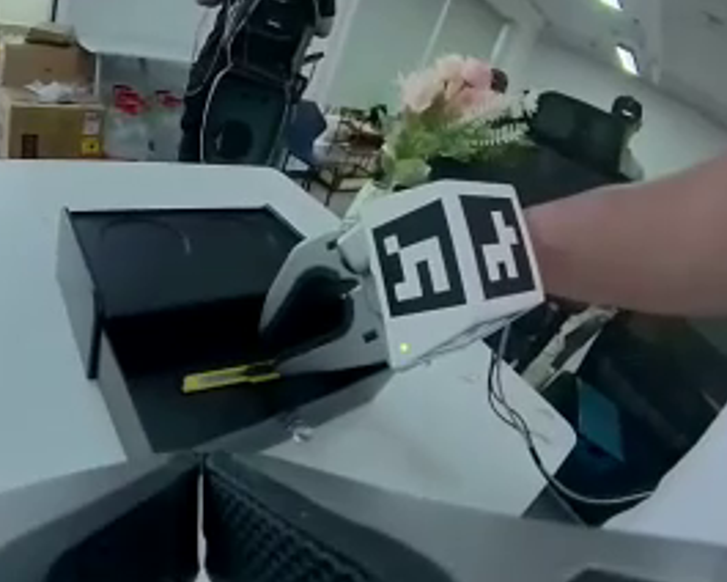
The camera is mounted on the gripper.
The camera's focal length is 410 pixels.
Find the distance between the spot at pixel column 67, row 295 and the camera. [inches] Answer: 12 inches
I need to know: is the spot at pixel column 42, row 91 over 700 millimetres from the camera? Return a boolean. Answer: true
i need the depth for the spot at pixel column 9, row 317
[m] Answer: 0.27 metres
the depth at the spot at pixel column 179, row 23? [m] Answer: 2.25 metres
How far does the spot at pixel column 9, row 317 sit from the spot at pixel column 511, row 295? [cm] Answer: 38 centimetres
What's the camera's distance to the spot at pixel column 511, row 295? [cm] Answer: 22 centimetres
